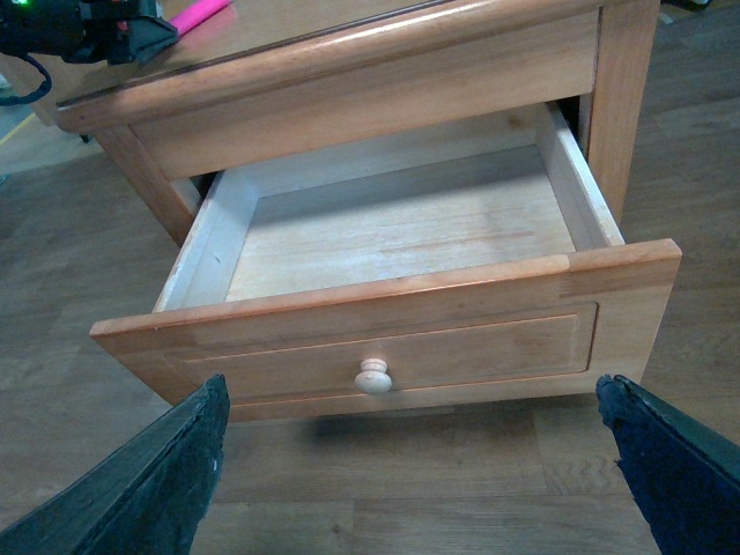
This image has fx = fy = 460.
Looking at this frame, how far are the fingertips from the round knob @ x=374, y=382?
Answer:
8.3 in.
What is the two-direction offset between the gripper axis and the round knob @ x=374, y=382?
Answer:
Left: 0.3 in, then down: 5.5 in.
